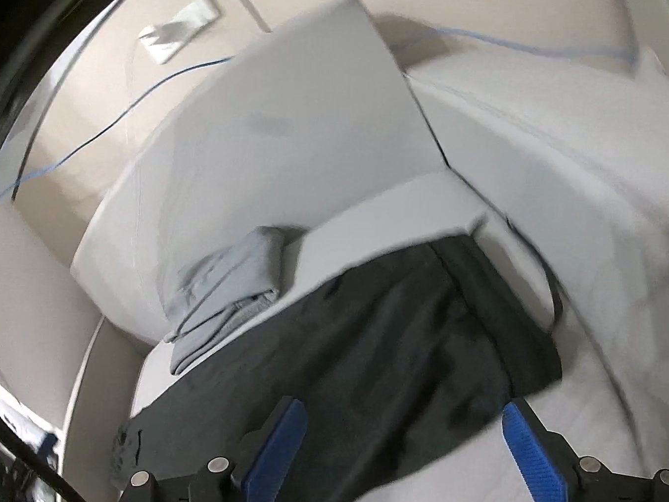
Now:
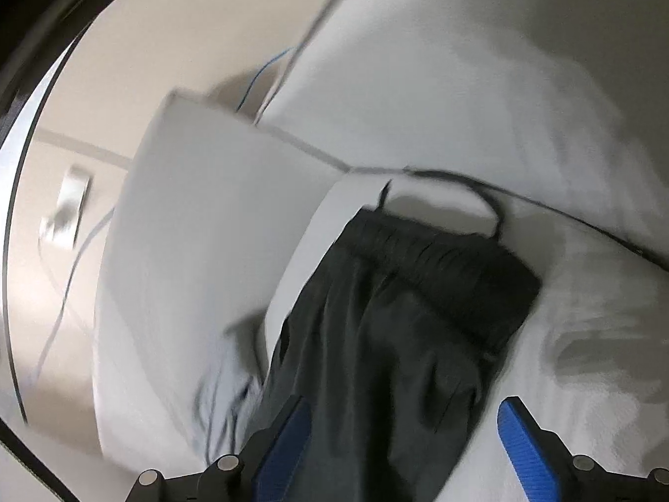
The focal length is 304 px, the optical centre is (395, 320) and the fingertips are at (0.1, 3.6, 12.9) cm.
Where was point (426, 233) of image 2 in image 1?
[508, 296]
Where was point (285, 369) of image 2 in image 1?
[325, 309]
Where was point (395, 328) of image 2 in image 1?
[464, 356]
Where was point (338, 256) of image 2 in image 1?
[427, 257]
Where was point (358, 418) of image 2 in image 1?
[402, 397]
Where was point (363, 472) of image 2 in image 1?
[382, 442]
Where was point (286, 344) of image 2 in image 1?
[335, 288]
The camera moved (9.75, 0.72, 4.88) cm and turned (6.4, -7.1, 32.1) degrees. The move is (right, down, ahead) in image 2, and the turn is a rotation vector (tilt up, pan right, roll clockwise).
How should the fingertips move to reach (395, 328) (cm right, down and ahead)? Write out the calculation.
In image 1: (464, 356)
Lens distortion: small
Corrected for the turn = (464, 356) rotated by (-6.4, 7.1, -32.1) degrees = (523, 336)
Parallax in x = 523 - 395 = 128 px
Pixels from centre = 523 - 395 = 128 px
Depth = (focal length × move right - pixels from centre × move ahead) / parallax = (304 × 9.75 - 128 × 4.88) / 128 = (2964 - 624.64) / 128 = 2339.36 / 128 = 18.3 cm
Right of the camera = (x - centre x) × depth / focal length = (395 - 395) × 18.3 / 304 = 0.0 cm
Down from the camera = (y - centre y) × depth / focal length = (328 - 320) × 18.3 / 304 = 0.5 cm
Offset = (right, down, depth) - fingertips = (0.0, 0.5, 18.3) - (0.1, 3.6, 12.9) = (-0.1, -3.1, 5.4) cm
Between the fingers? no
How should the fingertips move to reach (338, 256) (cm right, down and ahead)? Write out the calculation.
In image 1: (427, 257)
Lens distortion: small
Corrected for the turn = (427, 257) rotated by (-6.4, 7.1, -32.1) degrees = (434, 272)
Parallax in x = 434 - 338 = 96 px
Pixels from centre = 434 - 395 = 39 px
Depth = (focal length × move right - pixels from centre × move ahead) / parallax = (304 × 9.75 - 39 × 4.88) / 96 = (2964 - 190.32) / 96 = 2773.68 / 96 = 28.9 cm
Right of the camera ≈ -5.6 cm
Down from the camera ≈ -6.3 cm
Offset = (right, down, depth) - fingertips = (-5.6, -6.3, 28.9) - (0.1, 3.6, 12.9) = (-5.7, -9.9, 16.0) cm
Between the fingers? no
